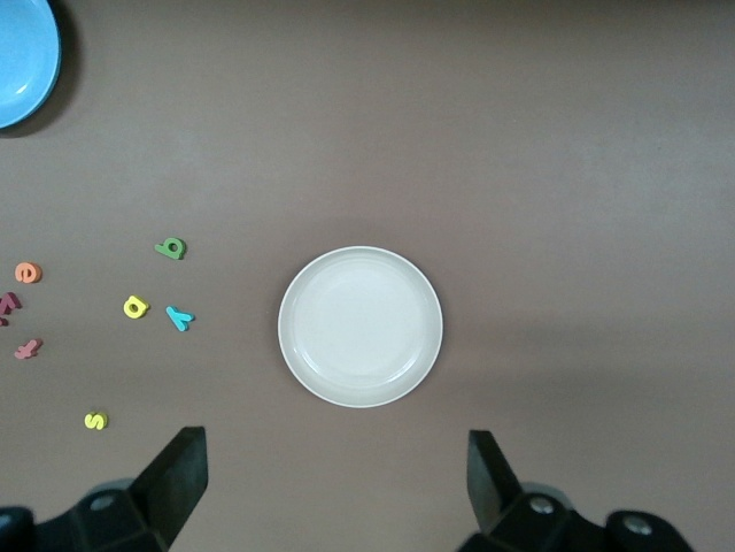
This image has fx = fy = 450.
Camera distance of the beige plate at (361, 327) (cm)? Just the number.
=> 55.5
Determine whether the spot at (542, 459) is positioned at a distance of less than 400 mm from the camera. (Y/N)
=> N
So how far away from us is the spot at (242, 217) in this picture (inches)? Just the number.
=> 21.5
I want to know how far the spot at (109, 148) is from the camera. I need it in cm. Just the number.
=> 53.6
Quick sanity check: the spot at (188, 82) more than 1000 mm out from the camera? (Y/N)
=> N
